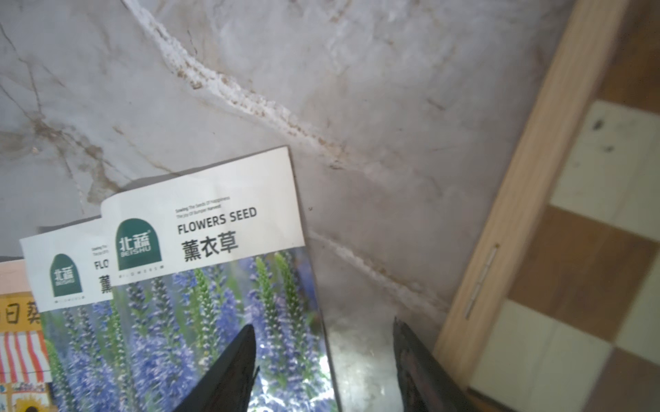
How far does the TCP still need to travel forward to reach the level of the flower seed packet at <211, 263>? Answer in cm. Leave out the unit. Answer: 2.7
